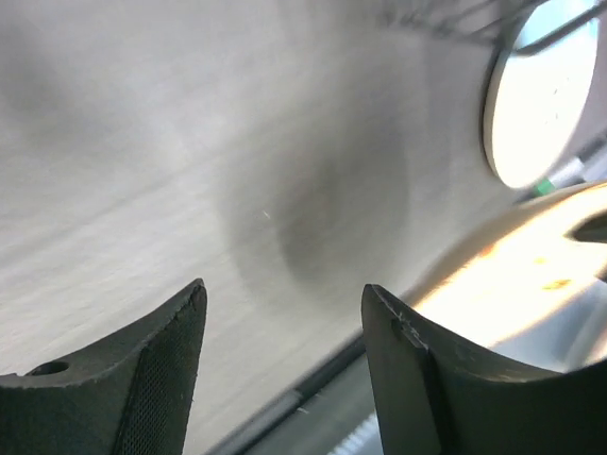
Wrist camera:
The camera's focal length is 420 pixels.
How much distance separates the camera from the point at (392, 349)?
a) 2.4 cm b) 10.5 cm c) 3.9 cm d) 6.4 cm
b
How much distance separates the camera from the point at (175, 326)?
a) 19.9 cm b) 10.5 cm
b
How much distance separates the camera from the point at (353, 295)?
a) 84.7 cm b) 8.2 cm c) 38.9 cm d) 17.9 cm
c
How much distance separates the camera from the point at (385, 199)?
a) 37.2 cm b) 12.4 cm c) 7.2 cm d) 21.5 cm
a
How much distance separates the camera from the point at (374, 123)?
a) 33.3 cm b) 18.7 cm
a
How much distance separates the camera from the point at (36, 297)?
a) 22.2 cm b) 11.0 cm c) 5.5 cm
a
